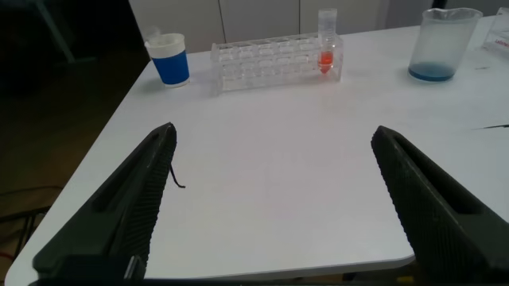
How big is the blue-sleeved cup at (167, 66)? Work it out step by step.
Real size ≈ 11.0 cm
Edges: (163, 34), (170, 87)
Size in pixels = √((170 - 163)² + (87 - 34)²) = 53 px
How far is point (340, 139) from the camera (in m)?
0.36
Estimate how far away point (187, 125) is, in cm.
43.4
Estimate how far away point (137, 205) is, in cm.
8.0
